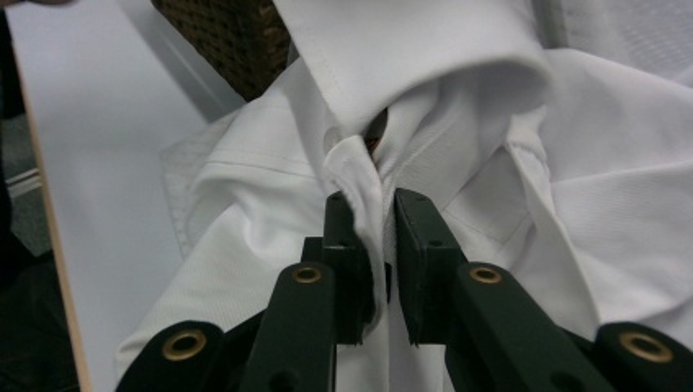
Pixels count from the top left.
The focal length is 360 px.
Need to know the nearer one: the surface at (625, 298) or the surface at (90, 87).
surface at (625, 298)

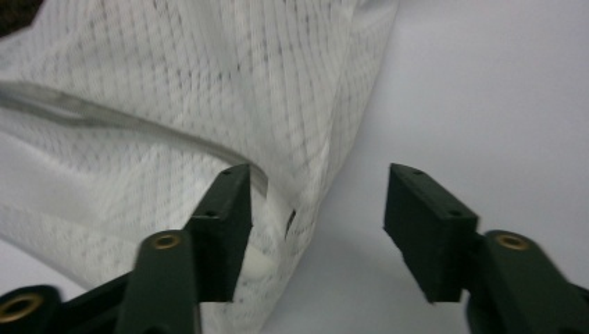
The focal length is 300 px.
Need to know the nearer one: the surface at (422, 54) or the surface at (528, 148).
surface at (528, 148)

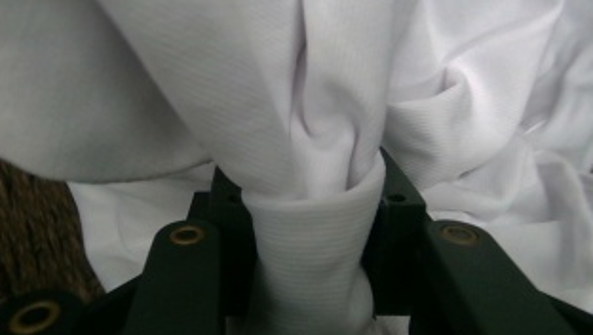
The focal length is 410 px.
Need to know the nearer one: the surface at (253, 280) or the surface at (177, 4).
surface at (177, 4)

